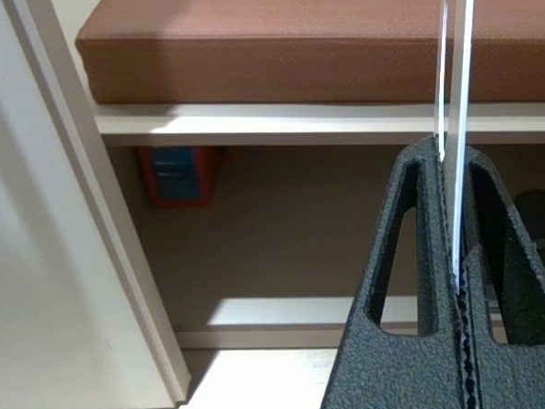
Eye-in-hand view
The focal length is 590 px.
(1) Could you estimate how far the surface at (362, 191) is from the camera (mm)? No need to be exact. Reply in plain English.
Solution: The distance from the camera to the surface at (362, 191) is 1136 mm.
(2) What distance is the surface at (249, 194) from the camera at (mm)? No need to be exact. Reply in plain English.
Solution: Seen from the camera, the surface at (249, 194) lies at a depth of 1159 mm.
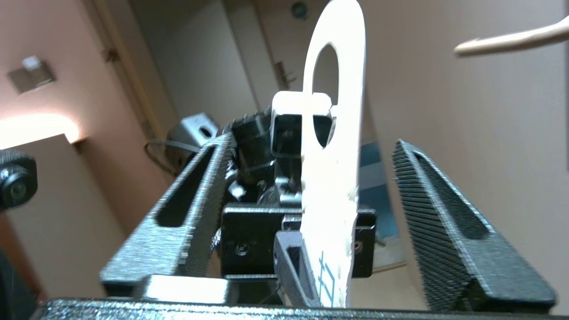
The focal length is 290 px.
(3) Could you estimate how far the surface at (97, 42) is from the camera (mm)? No need to be exact. Reply in plain English.
Solution: The distance from the camera to the surface at (97, 42) is 1088 mm.
(4) What distance is the surface at (480, 176) from the camera at (mm)? No need to be exact. Reply in plain English.
Solution: Seen from the camera, the surface at (480, 176) lies at a depth of 502 mm.
